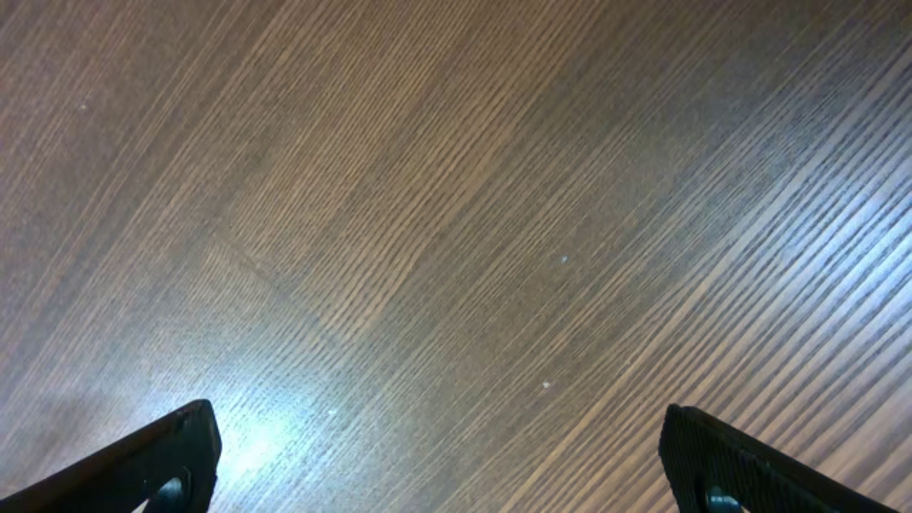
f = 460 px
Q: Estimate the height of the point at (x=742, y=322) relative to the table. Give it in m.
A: 0.000
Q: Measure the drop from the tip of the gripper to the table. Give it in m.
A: 0.152
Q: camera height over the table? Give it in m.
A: 0.243
